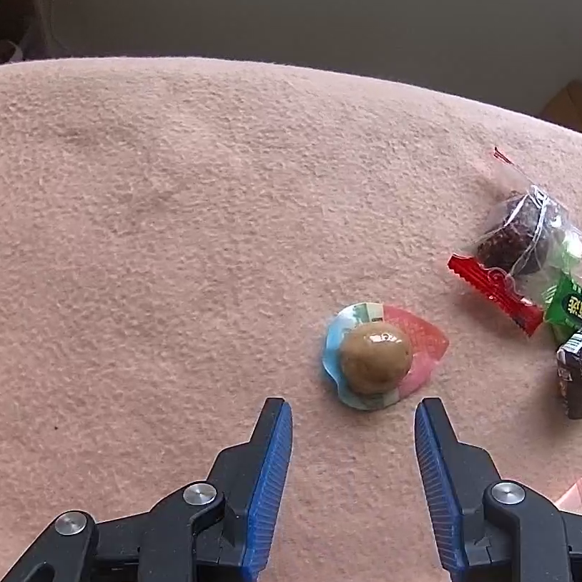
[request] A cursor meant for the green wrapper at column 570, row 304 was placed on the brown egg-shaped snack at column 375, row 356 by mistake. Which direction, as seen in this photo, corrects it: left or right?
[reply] right
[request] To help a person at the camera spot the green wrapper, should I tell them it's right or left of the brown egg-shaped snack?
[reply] right
